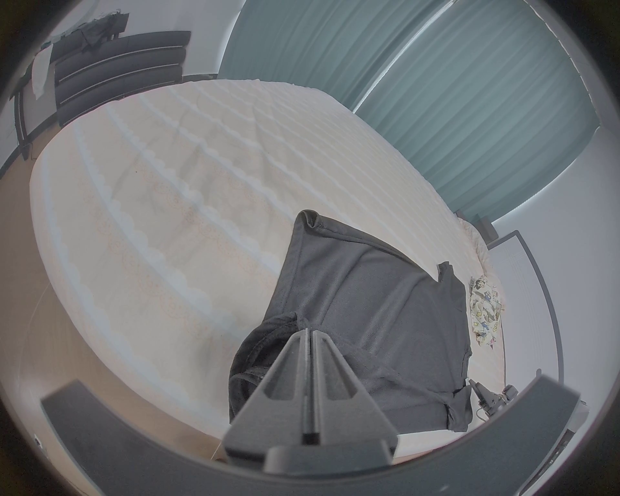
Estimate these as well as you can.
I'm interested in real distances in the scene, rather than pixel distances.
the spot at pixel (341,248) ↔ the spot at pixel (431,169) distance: 63.9 inches
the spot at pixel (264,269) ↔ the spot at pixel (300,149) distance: 10.9 inches
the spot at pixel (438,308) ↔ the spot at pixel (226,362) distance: 16.4 inches
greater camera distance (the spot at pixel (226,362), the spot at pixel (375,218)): the spot at pixel (375,218)
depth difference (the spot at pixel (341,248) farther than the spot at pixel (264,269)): 2.4 inches
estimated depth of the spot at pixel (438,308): 12.2 inches
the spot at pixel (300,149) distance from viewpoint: 12.7 inches
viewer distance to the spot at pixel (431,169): 48.4 inches
